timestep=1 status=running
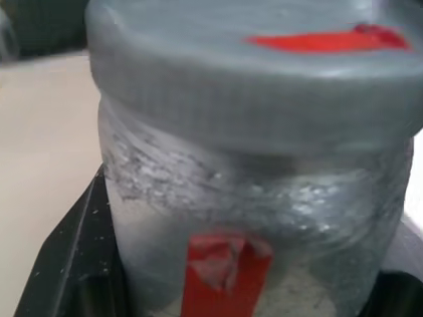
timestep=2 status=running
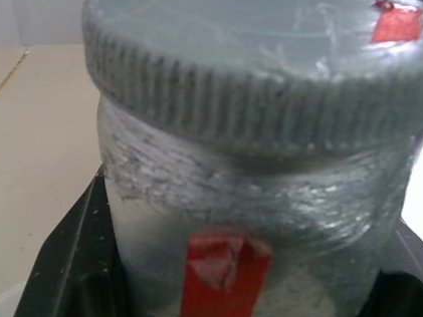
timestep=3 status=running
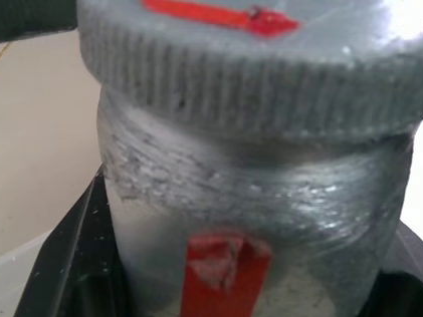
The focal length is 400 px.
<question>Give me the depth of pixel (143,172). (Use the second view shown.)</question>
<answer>Maybe 55 millimetres.</answer>
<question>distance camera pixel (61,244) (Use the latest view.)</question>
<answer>The depth is 65 millimetres.</answer>
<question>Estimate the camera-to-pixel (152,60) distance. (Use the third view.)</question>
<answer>Roughly 49 millimetres.</answer>
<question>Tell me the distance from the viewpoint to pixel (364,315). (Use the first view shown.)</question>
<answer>It's about 67 millimetres away.</answer>
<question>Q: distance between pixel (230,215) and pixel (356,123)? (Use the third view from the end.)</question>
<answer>roughly 20 millimetres</answer>
